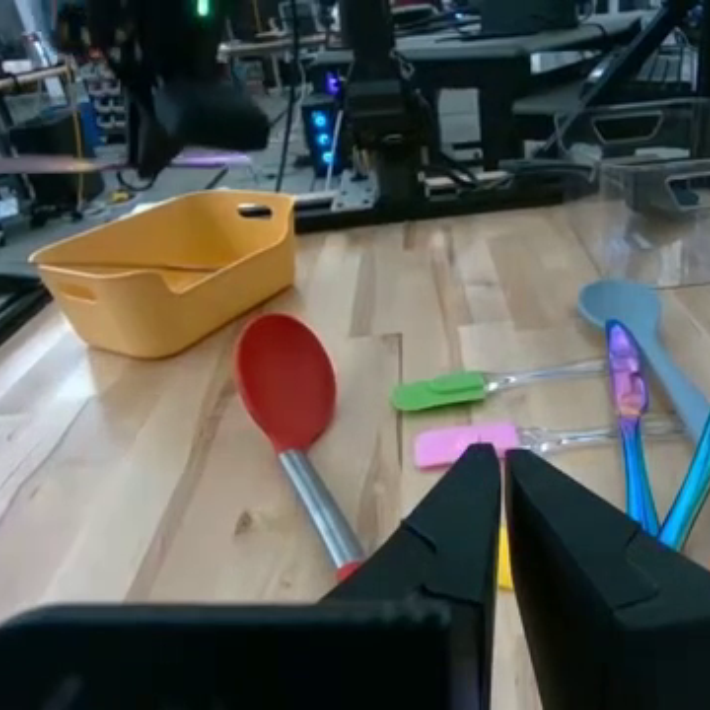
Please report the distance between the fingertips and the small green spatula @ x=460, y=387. 272 millimeters
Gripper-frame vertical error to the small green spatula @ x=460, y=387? down: 90 millimeters
